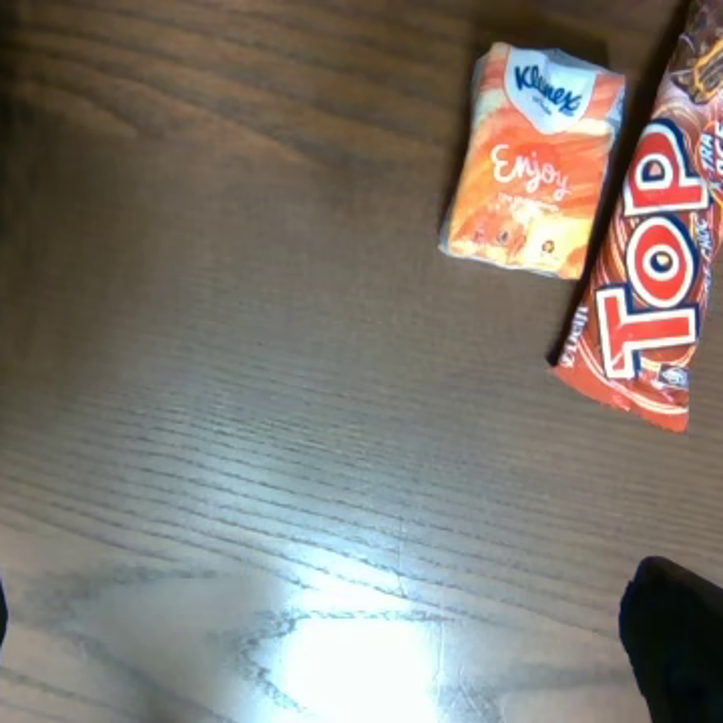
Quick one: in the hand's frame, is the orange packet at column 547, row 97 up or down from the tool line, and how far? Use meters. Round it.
You'd move 0.06 m up.
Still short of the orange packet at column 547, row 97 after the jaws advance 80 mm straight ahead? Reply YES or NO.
YES
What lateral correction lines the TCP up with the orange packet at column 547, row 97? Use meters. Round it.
For the orange packet at column 547, row 97: 0.08 m right.
